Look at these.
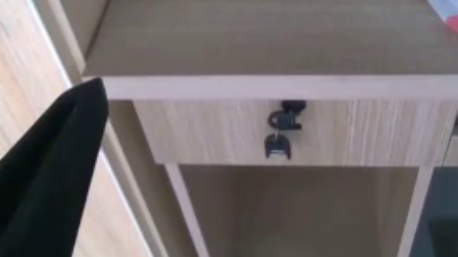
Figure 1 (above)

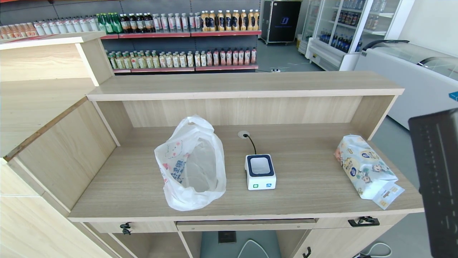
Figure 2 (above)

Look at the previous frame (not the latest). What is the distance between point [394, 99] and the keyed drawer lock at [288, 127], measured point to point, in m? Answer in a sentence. The straight-line distance between point [394, 99] and the keyed drawer lock at [288, 127] is 0.095 meters.
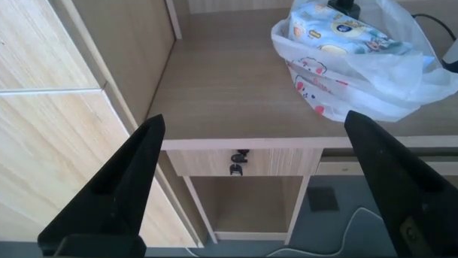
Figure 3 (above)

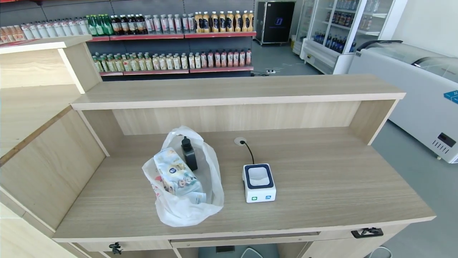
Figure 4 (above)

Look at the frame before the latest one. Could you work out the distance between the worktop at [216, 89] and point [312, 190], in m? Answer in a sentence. The 3D distance between the worktop at [216, 89] and point [312, 190] comes to 0.777 meters.
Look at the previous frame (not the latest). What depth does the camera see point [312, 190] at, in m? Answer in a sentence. The camera is separated from point [312, 190] by 1.065 meters.
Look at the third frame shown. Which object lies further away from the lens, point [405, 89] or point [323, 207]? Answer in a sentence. Seen from the camera, of point [405, 89] and point [323, 207] the further one is point [323, 207].
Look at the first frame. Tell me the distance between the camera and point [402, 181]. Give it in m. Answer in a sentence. Judging by eye, point [402, 181] is 0.692 meters from the camera.
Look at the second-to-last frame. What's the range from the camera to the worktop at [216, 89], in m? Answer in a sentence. The worktop at [216, 89] is at a depth of 0.487 meters.
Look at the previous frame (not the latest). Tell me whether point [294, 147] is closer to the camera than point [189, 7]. Yep
